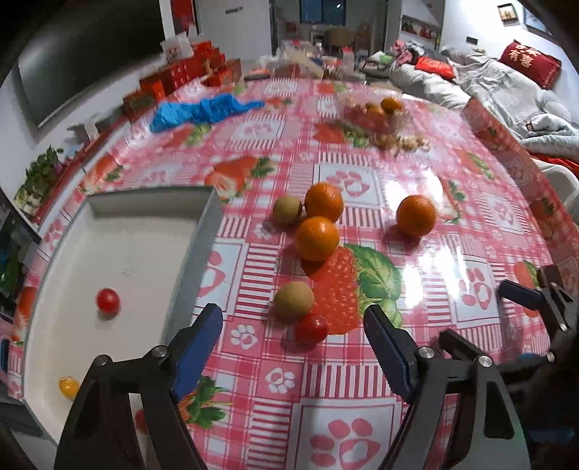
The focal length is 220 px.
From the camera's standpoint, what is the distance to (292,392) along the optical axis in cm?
12.6

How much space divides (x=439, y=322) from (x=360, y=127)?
11.13 inches

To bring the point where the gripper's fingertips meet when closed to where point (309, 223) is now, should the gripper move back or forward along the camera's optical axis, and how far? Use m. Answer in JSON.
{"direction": "forward", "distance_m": 0.032}

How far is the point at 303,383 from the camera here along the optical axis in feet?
0.42

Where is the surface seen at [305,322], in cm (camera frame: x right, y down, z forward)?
(0.9, 4.8, 13.6)

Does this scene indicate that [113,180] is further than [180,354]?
Yes

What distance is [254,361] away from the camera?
13.8cm

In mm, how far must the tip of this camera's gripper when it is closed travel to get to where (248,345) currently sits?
48

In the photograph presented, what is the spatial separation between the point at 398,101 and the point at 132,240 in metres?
0.43

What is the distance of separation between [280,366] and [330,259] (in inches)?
3.67

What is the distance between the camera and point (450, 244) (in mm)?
187

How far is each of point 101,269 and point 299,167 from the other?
254mm

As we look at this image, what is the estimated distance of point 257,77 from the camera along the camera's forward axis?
61.7cm

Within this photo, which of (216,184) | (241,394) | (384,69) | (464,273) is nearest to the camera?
(241,394)

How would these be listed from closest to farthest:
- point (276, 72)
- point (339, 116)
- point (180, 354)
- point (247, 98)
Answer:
point (180, 354) < point (339, 116) < point (247, 98) < point (276, 72)

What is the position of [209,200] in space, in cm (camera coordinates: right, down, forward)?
(-6.8, -3.9, 17.3)

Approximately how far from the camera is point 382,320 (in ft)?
0.31

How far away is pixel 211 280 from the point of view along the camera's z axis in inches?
6.82

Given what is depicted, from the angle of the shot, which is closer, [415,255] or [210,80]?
[415,255]

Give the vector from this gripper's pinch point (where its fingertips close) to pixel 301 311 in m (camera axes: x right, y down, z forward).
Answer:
(0.007, 0.007, 0.010)

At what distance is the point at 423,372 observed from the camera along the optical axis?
0.06 metres

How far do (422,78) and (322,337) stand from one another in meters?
2.08

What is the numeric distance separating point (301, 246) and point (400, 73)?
2455 millimetres

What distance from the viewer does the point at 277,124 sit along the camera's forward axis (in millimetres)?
318

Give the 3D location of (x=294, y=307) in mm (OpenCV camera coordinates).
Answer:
(2, 38, 140)

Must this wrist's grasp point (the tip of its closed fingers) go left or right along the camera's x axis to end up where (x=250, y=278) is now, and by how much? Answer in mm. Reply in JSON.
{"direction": "left", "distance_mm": 33}

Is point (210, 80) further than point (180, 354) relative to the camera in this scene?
Yes
